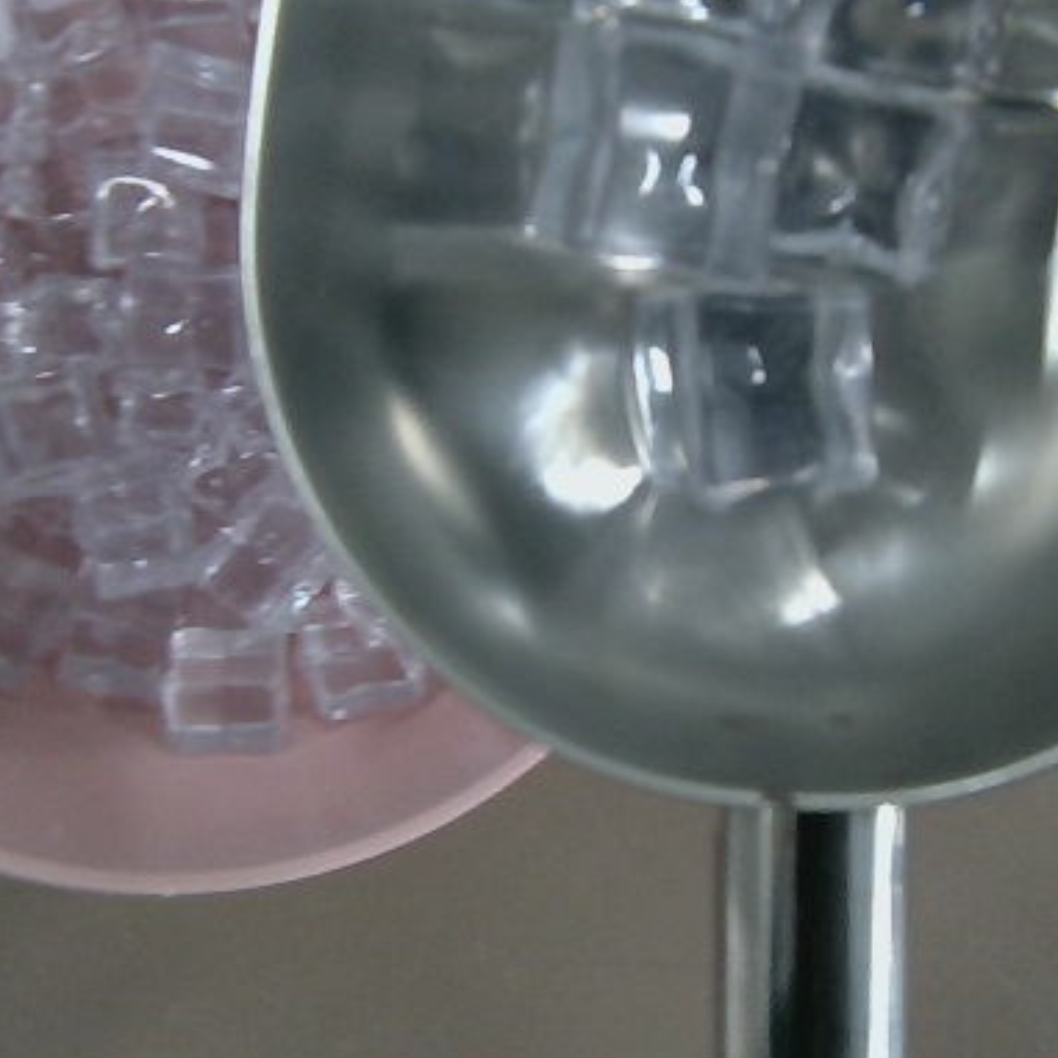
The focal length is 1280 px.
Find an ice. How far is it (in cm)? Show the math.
Position in the image: (226, 687)
Edge pixels: (162, 690), (287, 690)
Size in the image = 287 - 162 = 125 px
Real size ~ 2.5 cm
Depth = focal length * real size / size in the image = 1280 * 2.5 / 125 = 25.6 cm
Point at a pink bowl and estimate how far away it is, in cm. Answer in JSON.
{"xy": [48, 784], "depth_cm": 24.4}
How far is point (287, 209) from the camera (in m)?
0.115
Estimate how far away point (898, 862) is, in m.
0.110
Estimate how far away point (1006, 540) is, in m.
0.118
